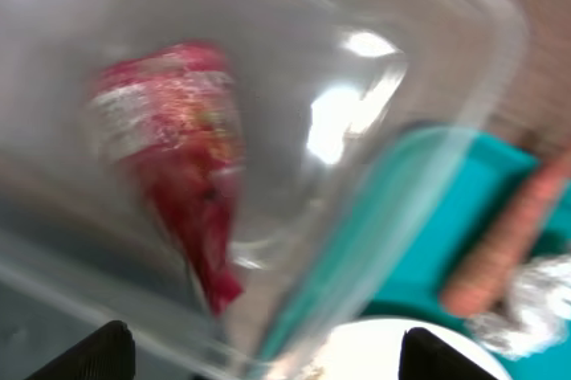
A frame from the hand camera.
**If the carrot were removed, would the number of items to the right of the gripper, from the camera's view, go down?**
yes

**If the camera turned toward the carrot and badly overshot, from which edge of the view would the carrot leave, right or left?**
left

